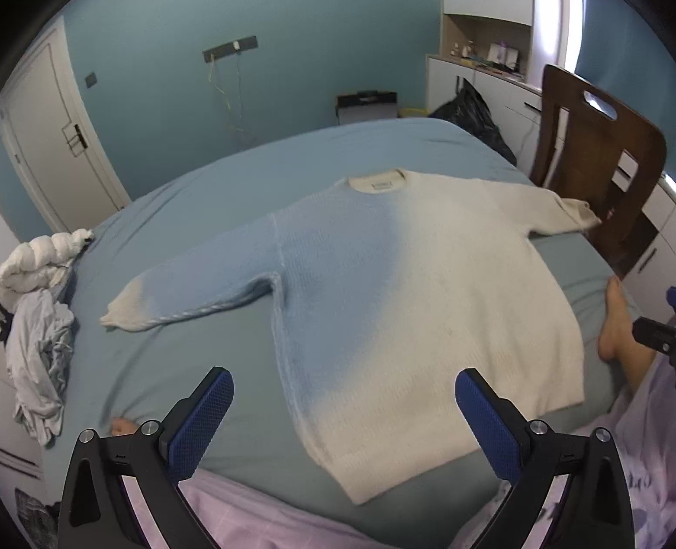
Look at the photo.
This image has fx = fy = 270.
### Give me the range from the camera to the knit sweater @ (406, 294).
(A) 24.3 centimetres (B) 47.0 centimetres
(B) 47.0 centimetres

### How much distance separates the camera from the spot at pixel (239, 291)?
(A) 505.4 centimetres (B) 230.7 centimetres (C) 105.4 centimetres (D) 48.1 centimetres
(D) 48.1 centimetres

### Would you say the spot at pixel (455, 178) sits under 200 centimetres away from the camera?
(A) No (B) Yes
(B) Yes

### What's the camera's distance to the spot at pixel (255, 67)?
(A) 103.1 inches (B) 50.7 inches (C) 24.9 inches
(B) 50.7 inches

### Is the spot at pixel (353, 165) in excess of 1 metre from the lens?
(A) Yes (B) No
(B) No

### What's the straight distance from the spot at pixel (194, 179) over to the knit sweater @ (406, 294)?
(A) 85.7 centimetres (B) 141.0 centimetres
(A) 85.7 centimetres

